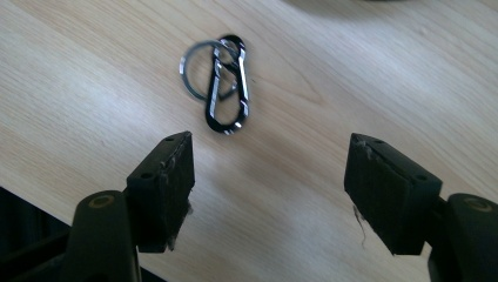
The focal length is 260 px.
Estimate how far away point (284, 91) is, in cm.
13.3
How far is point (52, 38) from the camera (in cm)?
13.1
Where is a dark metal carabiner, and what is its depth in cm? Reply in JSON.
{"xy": [227, 128], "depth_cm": 12.4}
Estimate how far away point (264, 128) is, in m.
0.135
